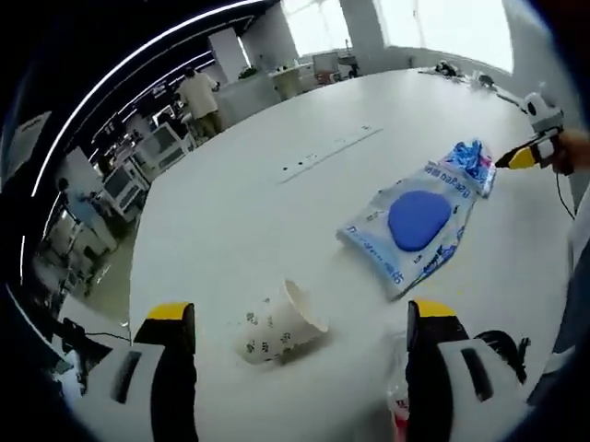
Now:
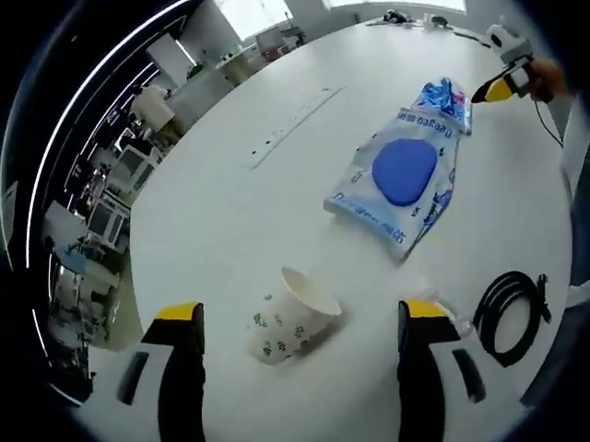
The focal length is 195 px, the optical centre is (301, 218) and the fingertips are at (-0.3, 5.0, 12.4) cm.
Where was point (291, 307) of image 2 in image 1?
[286, 313]
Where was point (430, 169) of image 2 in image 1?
[441, 223]
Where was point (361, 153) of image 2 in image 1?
[382, 195]
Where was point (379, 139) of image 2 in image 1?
[401, 186]
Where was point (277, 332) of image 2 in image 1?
[264, 333]
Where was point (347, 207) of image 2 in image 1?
[356, 241]
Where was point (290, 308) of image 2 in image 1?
[285, 314]
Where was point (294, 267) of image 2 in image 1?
[295, 281]
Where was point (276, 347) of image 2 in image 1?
[259, 347]
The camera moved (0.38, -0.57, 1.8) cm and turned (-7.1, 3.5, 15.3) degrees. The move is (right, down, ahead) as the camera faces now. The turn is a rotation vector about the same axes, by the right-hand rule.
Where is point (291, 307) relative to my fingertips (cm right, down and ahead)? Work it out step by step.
Match in image 1: (286, 313)
Lens distortion: too large to triangulate
Estimated depth ≈ 13.0 cm
Right of the camera ≈ -0.7 cm
Down from the camera ≈ 6.4 cm
From the fingertips = (right, down, depth) - fingertips = (-0.7, 6.4, 13.0) - (-0.3, 5.0, 12.4) = (-0.4, 1.4, 0.6) cm
Between the fingers? maybe
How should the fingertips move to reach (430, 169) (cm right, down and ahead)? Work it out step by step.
Match in image 1: (441, 223)
Lens distortion: too large to triangulate
Estimated depth ≈ 19.3 cm
Right of the camera ≈ 15.7 cm
Down from the camera ≈ -5.9 cm
From the fingertips = (right, down, depth) - fingertips = (15.7, -5.9, 19.3) - (-0.3, 5.0, 12.4) = (16.0, -10.9, 6.9) cm
Between the fingers? no
